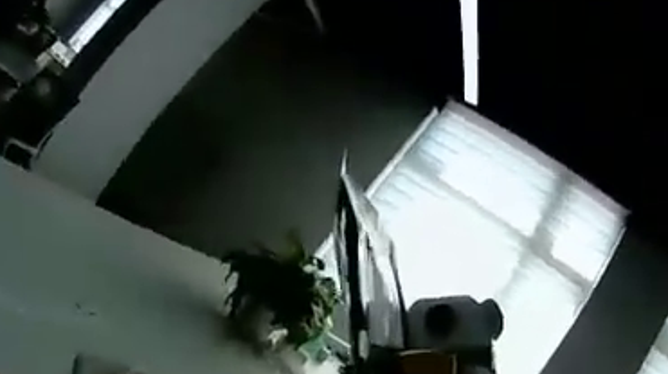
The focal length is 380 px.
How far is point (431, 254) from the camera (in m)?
2.641
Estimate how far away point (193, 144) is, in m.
3.287
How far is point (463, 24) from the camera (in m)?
1.837
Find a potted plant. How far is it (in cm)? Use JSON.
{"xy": [279, 299], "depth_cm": 110.9}
